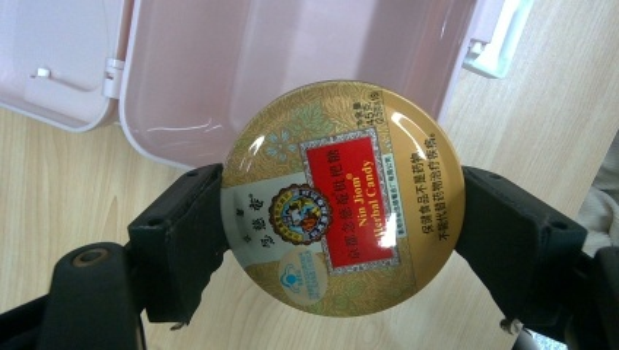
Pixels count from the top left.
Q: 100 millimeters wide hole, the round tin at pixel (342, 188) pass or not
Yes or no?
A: Yes
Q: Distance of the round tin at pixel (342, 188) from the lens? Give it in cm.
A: 8.7
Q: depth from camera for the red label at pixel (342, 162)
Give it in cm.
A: 8.6
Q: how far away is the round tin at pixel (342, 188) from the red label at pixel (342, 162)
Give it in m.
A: 0.007
